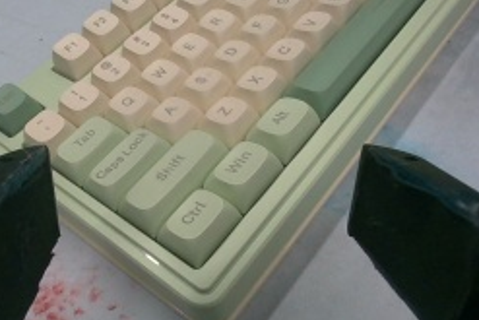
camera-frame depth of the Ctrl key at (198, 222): 12.9 centimetres
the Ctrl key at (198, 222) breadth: 2.1 centimetres
